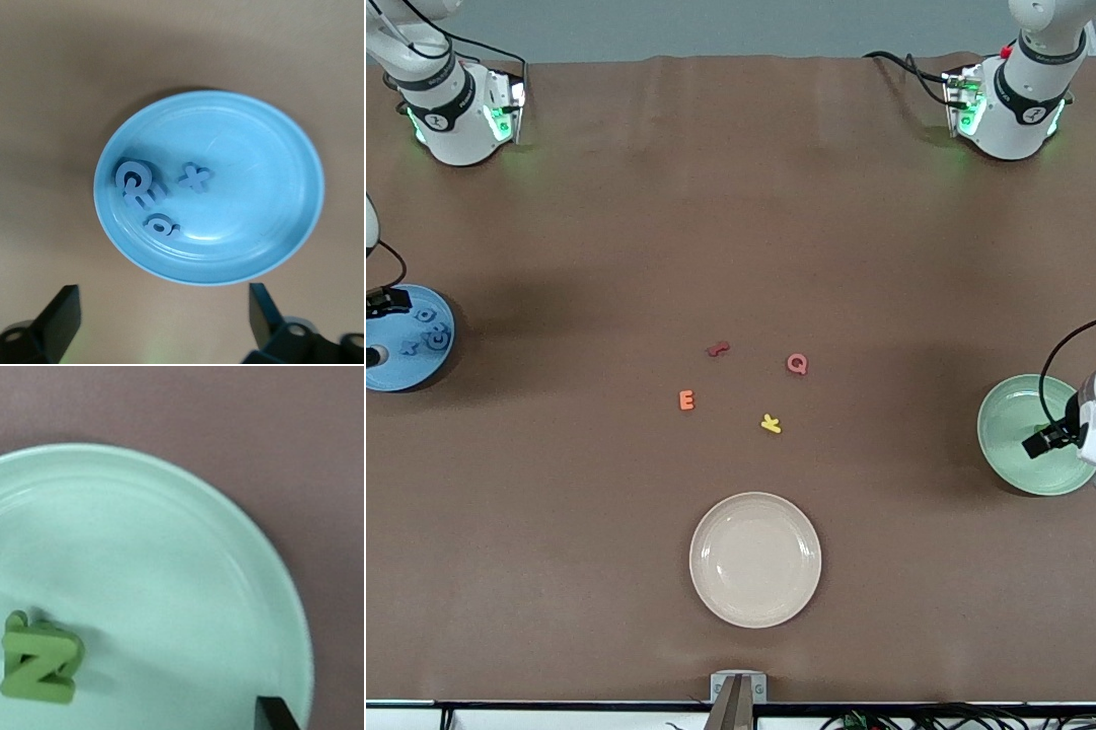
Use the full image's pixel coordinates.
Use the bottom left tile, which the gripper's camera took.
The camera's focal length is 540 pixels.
the green letters at 44,660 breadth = 3.4 cm
